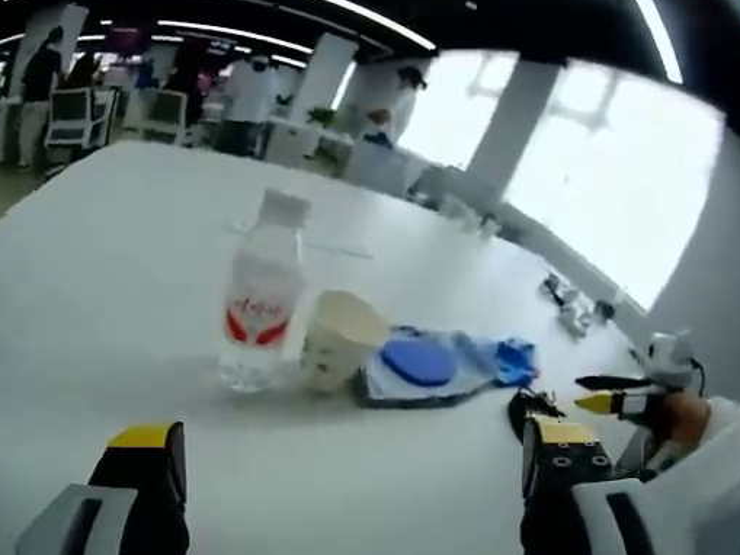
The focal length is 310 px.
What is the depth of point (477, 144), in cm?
285.4
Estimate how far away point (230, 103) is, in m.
2.15
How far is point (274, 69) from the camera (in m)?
2.09
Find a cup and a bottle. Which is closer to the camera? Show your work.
Cup: at (348, 330), depth ≈ 25.7 cm
Bottle: at (266, 279), depth ≈ 20.0 cm
Compare the depths: 20.0 < 25.7
Answer: bottle
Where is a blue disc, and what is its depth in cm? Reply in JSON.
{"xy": [422, 362], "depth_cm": 36.9}
